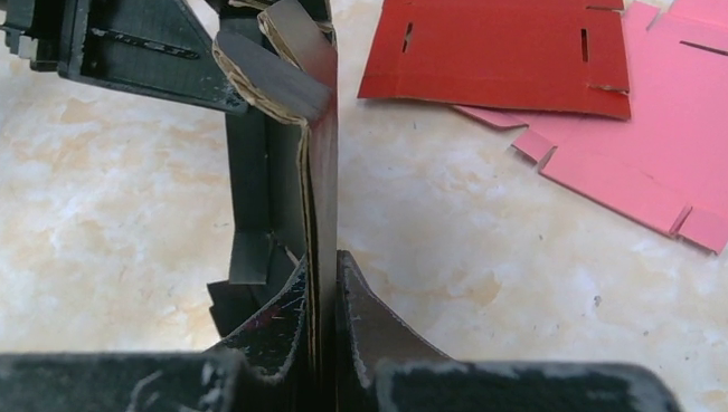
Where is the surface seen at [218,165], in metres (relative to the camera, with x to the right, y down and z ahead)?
(-0.103, -0.028, 0.338)

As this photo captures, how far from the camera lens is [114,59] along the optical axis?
0.221 meters

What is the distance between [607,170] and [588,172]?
0.40 inches

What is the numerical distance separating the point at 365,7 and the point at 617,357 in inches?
12.77

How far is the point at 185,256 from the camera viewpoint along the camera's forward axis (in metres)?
0.302

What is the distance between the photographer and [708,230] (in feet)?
0.863

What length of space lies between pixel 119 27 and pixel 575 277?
0.862ft

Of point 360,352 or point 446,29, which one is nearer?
point 360,352

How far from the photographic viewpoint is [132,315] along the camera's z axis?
285 mm

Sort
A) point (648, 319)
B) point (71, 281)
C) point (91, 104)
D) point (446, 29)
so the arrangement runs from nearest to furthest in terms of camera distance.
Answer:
point (648, 319), point (71, 281), point (446, 29), point (91, 104)

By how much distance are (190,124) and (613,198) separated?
29.4cm

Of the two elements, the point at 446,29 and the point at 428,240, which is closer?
the point at 428,240

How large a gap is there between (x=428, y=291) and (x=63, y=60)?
0.701ft

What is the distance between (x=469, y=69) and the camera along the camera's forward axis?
1.098 feet

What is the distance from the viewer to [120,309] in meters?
0.288

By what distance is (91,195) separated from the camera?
0.339 metres

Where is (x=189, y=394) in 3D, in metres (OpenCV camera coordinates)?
(-0.012, 0.012, 0.031)

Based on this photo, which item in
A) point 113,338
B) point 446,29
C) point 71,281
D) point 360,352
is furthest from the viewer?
point 446,29

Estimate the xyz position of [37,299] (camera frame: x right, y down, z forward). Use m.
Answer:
(-0.209, 0.060, 0.298)

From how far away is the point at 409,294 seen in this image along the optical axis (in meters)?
0.271

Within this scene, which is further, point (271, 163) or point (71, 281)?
point (71, 281)

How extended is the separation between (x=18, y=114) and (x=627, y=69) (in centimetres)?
48.1

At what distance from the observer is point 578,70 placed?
32.4cm
